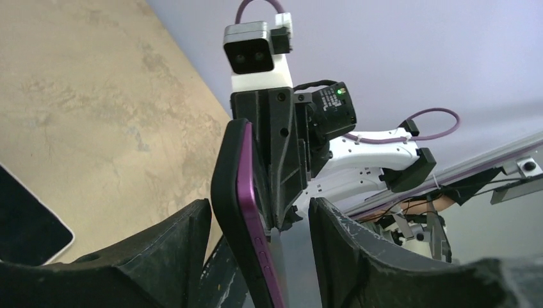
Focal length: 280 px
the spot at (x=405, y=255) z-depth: 0.075 m.
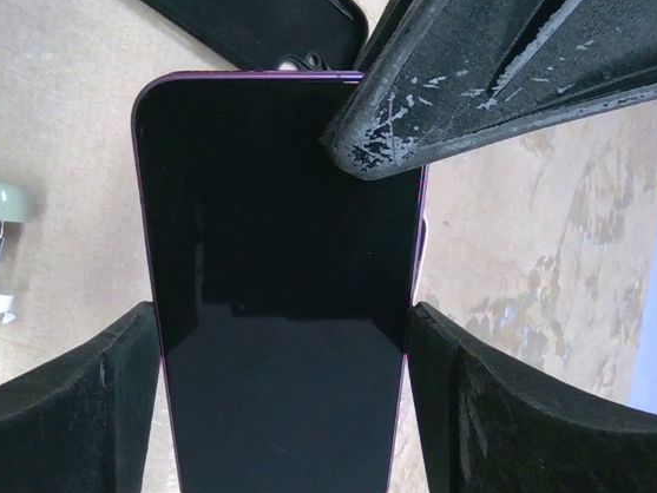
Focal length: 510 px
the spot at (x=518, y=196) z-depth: 0.431 m.
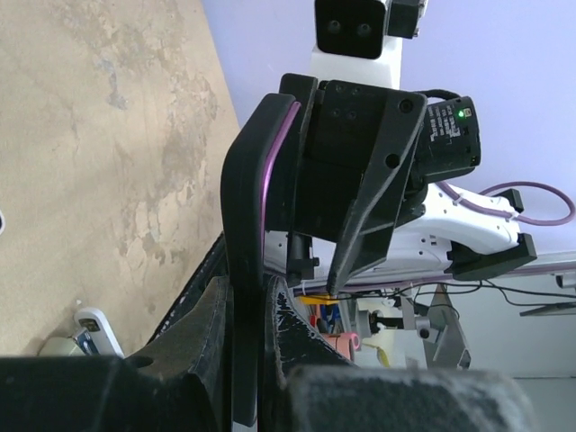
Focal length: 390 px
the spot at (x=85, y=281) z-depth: 0.351 m.
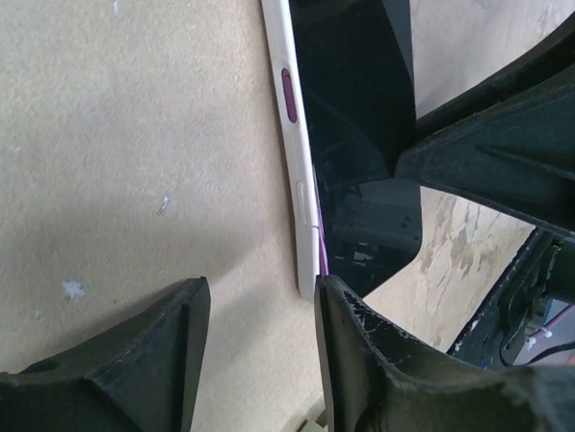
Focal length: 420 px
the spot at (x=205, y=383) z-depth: 0.164 m.
